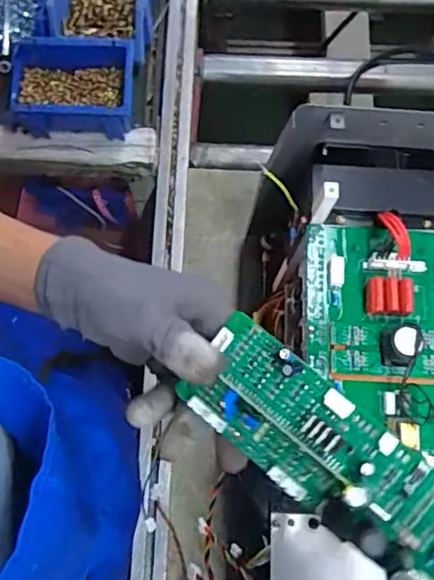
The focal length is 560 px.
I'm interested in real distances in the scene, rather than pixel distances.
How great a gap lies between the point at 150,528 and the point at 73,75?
1.846ft

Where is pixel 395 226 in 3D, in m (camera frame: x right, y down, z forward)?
(0.137, -0.048, 0.426)

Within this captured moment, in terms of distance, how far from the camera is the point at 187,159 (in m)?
0.76

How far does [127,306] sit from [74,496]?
0.11 metres

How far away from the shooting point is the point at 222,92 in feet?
3.19

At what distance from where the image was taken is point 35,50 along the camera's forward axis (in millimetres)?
694

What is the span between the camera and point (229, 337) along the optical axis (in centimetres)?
31.5

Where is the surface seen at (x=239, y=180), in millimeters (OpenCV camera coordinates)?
(30, -142, 725)

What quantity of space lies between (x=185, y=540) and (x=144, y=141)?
0.49 m

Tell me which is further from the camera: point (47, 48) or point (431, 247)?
point (47, 48)

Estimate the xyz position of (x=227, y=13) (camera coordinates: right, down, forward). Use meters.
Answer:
(0.021, -0.574, 1.157)

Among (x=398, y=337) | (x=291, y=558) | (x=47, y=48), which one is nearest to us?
(x=398, y=337)

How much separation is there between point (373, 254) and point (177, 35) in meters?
0.56

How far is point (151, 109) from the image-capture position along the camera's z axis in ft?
2.49

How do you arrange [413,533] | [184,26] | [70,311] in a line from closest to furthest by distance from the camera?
[413,533] → [70,311] → [184,26]

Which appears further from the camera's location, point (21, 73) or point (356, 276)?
point (21, 73)

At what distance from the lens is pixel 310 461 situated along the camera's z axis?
0.31m

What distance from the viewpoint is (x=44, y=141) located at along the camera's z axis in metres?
0.72

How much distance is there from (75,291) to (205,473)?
0.39 metres

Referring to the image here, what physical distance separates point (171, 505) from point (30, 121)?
50.7cm

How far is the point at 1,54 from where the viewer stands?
2.387ft

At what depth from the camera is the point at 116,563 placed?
50.5cm

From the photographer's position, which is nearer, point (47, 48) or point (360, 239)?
point (360, 239)
